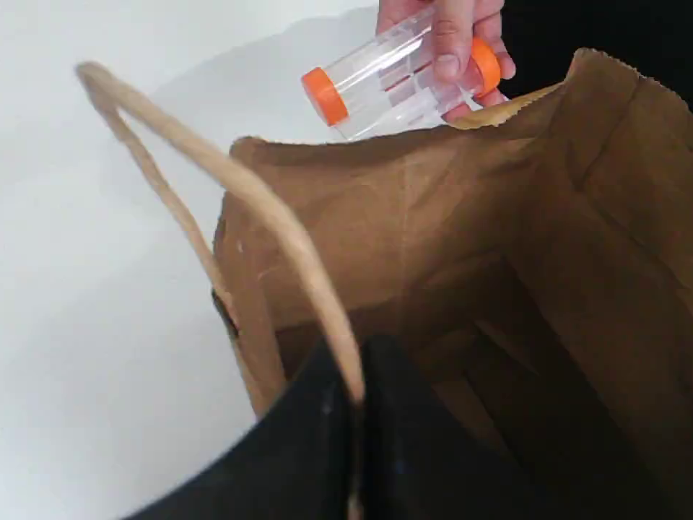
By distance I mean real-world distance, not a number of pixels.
The vector from pixel [429, 473] to pixel [646, 430] has a length of 26.6 cm.
Between pixel [562, 341] and pixel [76, 445], the lens is nearest to pixel [562, 341].
The z-distance from the camera to pixel [646, 430] is 30.0 cm.
From where the picture was taken, pixel [323, 389] is about 9.3 cm away.
